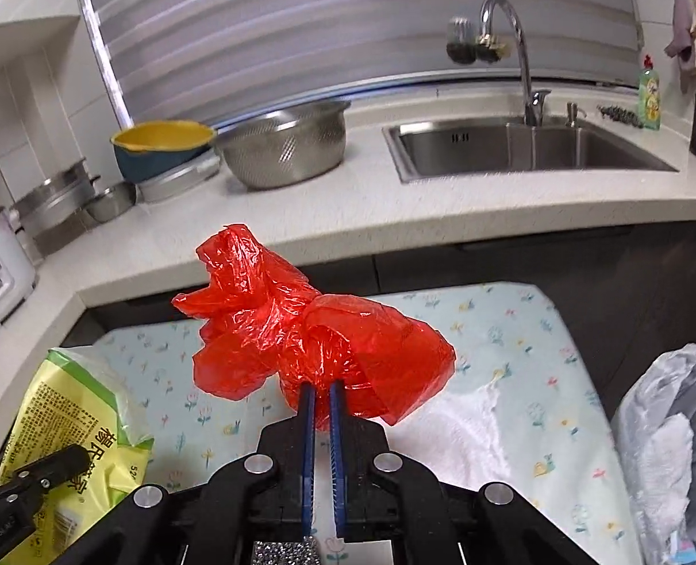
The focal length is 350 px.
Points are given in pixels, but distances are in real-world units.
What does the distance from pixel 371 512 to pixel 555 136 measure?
95.9cm

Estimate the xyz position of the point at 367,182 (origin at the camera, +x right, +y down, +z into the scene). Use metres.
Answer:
(0.032, -0.156, 0.542)

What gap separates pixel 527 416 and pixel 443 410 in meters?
0.073

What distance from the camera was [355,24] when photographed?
2.488 ft

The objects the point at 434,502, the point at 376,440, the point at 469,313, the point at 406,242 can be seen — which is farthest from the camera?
the point at 406,242

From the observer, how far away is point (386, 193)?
492 millimetres

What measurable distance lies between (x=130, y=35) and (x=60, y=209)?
22.05 inches

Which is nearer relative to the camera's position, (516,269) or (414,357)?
(414,357)

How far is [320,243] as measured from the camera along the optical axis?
1.435ft

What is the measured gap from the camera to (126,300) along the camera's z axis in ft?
1.637

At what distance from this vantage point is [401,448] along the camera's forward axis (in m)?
0.256

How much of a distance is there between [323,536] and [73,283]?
2.020 feet

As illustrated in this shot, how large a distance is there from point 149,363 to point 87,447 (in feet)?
0.916

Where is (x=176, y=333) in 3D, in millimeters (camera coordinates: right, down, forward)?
(-236, 68, 449)

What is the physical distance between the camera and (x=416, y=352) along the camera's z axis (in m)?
0.136

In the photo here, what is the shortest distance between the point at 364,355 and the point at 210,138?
0.859 metres

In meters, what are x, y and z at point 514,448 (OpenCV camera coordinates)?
(0.131, 0.125, 0.231)

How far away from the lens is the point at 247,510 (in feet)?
0.202

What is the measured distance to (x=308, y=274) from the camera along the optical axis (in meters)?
0.469

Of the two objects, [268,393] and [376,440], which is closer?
[376,440]

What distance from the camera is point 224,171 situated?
2.727 ft

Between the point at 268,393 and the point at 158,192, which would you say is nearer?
the point at 268,393

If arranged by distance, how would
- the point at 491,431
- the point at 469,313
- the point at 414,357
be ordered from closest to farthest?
1. the point at 414,357
2. the point at 491,431
3. the point at 469,313
